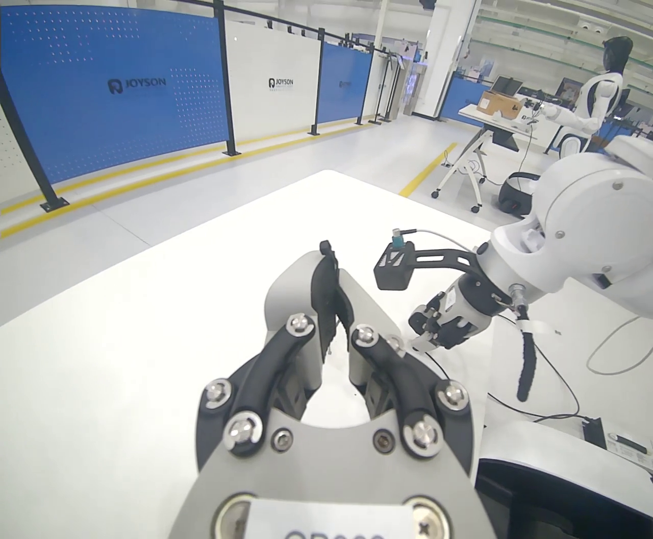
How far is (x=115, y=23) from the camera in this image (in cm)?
123.5

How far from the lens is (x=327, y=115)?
330.4 cm

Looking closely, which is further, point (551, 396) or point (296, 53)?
point (296, 53)

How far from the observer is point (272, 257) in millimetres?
476

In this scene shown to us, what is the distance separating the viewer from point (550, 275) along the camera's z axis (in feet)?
0.653

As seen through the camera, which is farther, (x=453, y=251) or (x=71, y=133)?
(x=71, y=133)

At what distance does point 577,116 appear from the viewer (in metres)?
1.739

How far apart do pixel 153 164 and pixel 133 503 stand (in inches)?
92.74

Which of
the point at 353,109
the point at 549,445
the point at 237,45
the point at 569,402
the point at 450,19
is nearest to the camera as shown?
the point at 549,445

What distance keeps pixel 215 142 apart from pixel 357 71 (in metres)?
2.467

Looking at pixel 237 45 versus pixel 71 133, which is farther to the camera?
pixel 237 45

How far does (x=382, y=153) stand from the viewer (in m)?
3.166

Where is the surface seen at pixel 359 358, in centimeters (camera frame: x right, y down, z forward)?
(0.9, 3.1, 8.4)

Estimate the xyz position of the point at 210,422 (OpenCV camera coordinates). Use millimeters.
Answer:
(-34, 42, 65)

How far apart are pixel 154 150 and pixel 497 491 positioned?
8.569 ft

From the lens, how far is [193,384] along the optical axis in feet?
0.945

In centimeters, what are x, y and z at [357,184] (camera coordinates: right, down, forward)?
(8.0, -27.9, 79.2)

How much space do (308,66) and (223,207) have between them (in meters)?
2.105

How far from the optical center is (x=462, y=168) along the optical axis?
9.711 ft

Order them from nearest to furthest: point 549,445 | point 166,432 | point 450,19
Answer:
1. point 166,432
2. point 549,445
3. point 450,19

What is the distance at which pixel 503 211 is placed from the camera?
7.603 feet

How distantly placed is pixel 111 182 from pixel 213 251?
1.880 meters

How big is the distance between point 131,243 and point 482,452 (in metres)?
1.766
